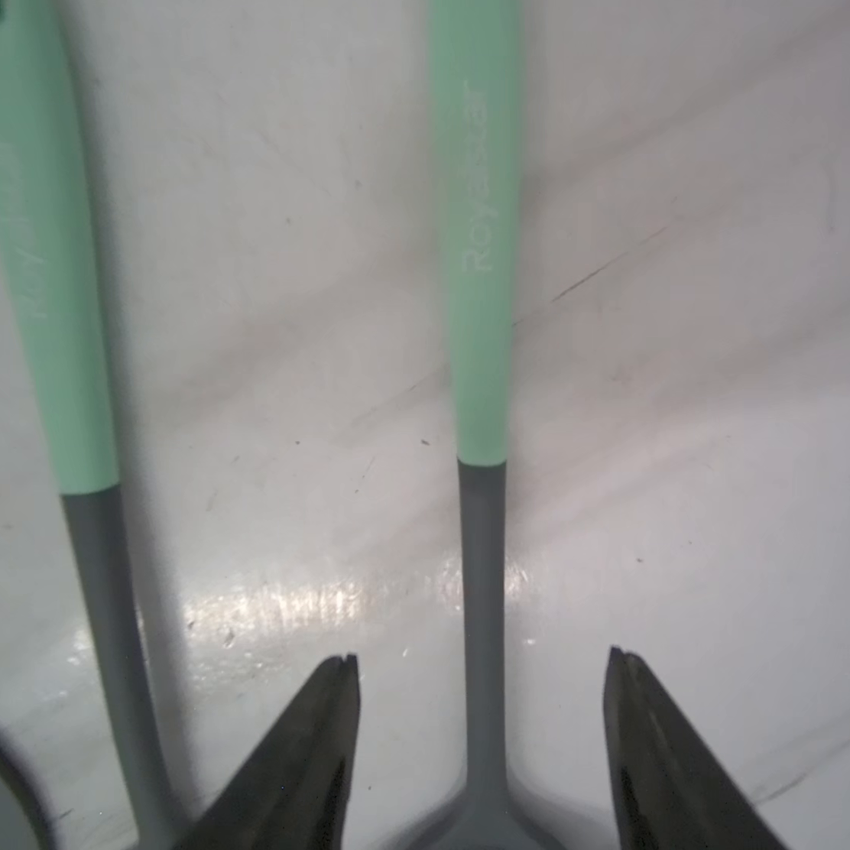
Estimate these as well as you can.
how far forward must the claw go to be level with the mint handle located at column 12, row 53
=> 2.2 in
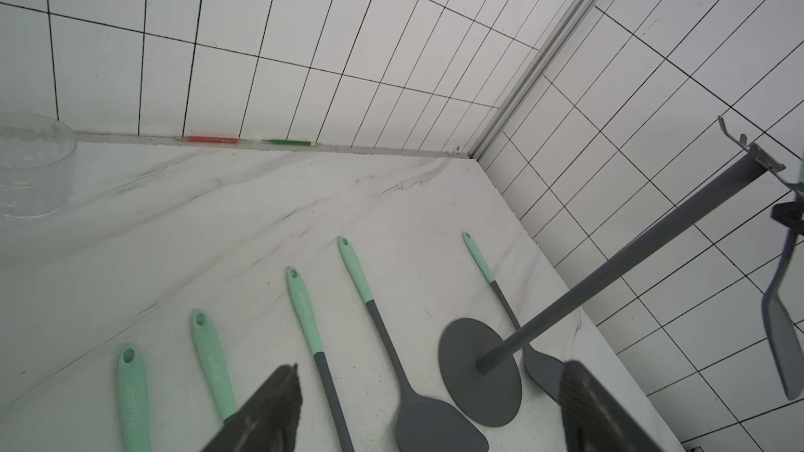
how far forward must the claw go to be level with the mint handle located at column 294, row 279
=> 11.0 in
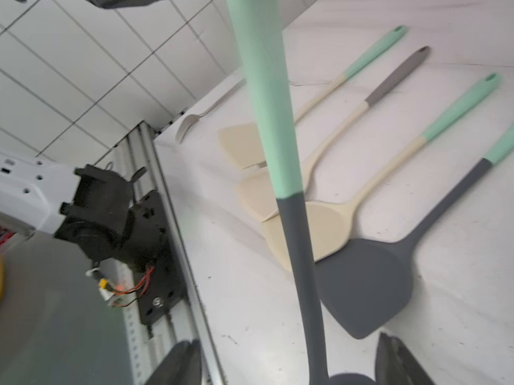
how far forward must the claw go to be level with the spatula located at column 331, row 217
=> 10.4 in
